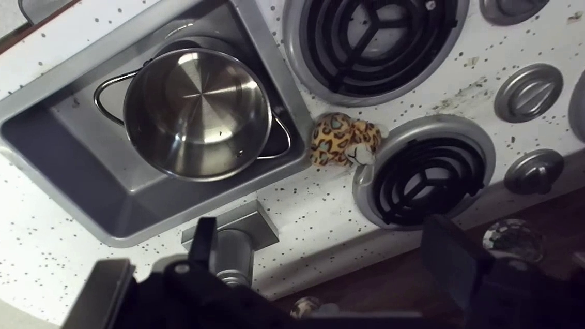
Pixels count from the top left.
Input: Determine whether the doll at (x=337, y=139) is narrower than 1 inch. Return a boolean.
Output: false
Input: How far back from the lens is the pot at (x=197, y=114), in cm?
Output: Approximately 35.1 centimeters.
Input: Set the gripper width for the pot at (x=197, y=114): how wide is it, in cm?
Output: Best guess: 12.8 centimeters.
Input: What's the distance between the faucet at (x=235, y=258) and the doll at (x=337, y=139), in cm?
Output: Around 15.2 centimeters.
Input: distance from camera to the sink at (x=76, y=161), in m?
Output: It's roughly 0.400 meters from the lens.
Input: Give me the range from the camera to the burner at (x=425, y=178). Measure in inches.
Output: Estimated at 14.4 inches.
